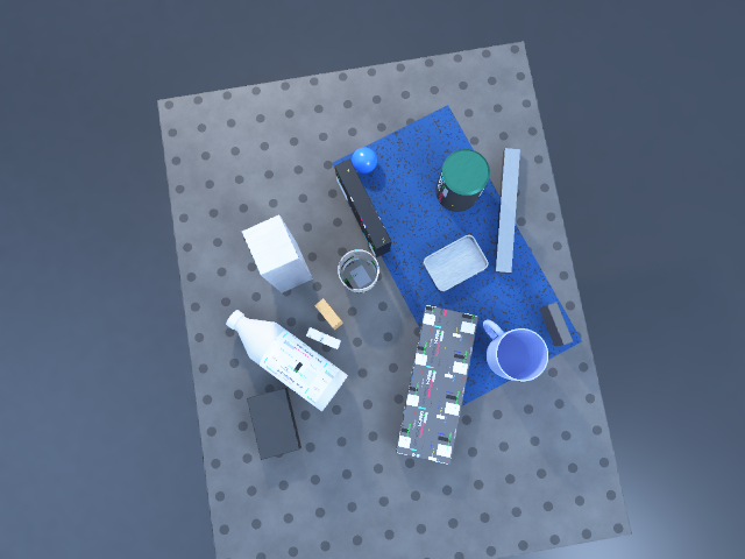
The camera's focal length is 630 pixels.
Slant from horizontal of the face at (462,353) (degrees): 0 degrees
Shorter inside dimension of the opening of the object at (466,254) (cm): 6.0 cm
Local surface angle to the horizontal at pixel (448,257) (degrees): 0 degrees
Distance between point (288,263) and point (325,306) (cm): 15.0 cm
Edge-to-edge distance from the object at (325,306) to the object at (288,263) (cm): 4.5 cm
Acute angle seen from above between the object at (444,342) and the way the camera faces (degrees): 13 degrees
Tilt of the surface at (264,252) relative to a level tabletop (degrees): 0 degrees
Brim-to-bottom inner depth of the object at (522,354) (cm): 9.8 cm
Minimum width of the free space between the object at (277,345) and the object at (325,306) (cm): 4.6 cm
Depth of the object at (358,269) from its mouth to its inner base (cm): 6.3 cm
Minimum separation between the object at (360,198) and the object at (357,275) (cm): 0.8 cm
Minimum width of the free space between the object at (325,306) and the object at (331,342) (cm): 1.2 cm
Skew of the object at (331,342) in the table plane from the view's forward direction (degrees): 66 degrees
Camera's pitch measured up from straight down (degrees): 8 degrees
